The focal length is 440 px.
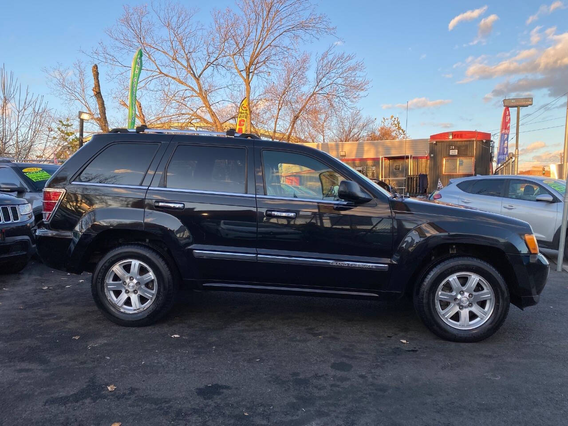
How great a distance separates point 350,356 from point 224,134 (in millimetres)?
2554

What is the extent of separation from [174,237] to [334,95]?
20628mm

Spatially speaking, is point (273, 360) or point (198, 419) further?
point (273, 360)

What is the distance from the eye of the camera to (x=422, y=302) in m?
4.05

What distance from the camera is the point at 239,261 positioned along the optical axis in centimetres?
415

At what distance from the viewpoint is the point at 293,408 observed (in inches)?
112

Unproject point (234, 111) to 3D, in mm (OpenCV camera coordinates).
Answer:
(-2657, -5444, 23453)

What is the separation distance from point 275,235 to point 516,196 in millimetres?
6386

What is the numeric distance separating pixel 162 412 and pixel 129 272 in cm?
182

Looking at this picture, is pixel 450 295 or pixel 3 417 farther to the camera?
pixel 450 295

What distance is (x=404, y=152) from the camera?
20141 millimetres

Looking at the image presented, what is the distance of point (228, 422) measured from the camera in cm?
270

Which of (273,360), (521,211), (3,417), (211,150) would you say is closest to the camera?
(3,417)

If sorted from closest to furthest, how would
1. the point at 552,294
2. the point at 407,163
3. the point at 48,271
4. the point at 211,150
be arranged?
the point at 211,150 → the point at 552,294 → the point at 48,271 → the point at 407,163

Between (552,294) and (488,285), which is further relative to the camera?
(552,294)

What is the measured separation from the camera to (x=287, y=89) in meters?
23.6

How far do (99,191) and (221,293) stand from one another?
2.13m

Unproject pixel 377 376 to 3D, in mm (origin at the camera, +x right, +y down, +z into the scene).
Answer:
(718, 1253, 3355)

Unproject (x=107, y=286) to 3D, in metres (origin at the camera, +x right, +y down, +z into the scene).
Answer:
(-1.73, 0.72, 4.28)

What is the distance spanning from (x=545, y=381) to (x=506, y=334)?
41.0 inches

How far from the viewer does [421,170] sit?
774 inches

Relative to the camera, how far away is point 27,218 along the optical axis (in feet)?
20.4

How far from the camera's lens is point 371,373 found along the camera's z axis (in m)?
3.39
